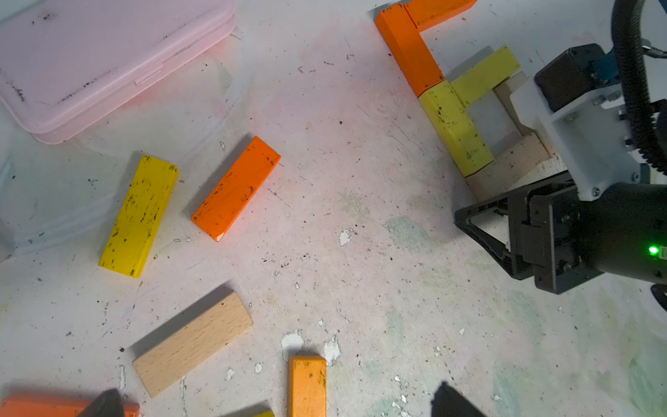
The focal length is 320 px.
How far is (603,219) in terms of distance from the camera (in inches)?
8.96

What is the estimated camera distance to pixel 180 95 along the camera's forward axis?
0.878ft

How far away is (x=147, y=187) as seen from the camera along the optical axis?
234mm

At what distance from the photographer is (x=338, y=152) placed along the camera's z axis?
12.21 inches

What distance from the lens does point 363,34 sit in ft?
1.125

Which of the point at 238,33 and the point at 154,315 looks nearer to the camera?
the point at 154,315

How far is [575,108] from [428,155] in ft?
0.434

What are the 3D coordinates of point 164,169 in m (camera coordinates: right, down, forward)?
(-0.137, -0.029, 0.240)

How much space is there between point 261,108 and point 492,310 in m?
0.282

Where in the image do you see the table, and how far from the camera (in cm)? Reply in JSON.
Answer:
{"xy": [350, 182], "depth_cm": 30.9}

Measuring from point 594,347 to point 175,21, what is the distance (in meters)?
0.488

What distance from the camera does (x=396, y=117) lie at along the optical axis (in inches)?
13.32

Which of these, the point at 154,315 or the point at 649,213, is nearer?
the point at 649,213

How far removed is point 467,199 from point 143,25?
331 mm

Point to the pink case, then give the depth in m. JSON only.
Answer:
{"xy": [104, 37], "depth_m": 0.226}

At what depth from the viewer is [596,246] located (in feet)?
0.760

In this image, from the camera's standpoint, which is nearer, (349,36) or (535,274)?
(535,274)

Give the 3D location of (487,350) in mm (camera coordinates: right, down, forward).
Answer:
(139, 124, 328)

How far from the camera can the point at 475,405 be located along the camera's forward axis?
31.4 centimetres
